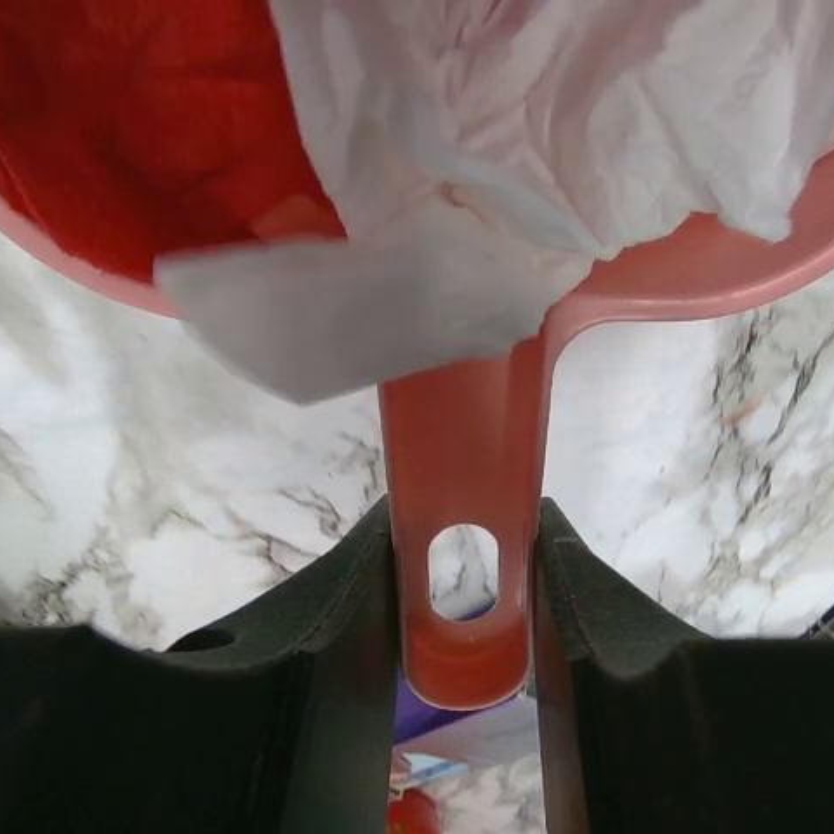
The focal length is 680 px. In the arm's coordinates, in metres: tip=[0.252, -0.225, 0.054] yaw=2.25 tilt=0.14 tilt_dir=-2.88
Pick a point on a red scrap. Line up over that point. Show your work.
Red scrap: pixel (115, 122)
Where the gripper would land: (470, 511)
Offset right in the picture ≈ -0.049 m
Offset up in the picture ≈ 0.082 m
Picture right, in the arm's axes = (cos(yaw), sin(yaw)) = (cos(2.25), sin(2.25)) = (-0.628, 0.778)
Picture up, in the arm's axes = (-sin(yaw), cos(yaw)) = (-0.778, -0.628)
Move = offset right × picture right + offset up × picture up = -0.049 × (-0.628, 0.778) + 0.082 × (-0.778, -0.628) = (-0.033, -0.090) m
New position = tip + move = (0.252, -0.225) + (-0.033, -0.090) = (0.219, -0.315) m
Length of the move = √((-0.033)² + (-0.090)²) = 0.096 m
Lined up to begin with (within 0.02 m)? 0.096 ≥ 0.02, so no
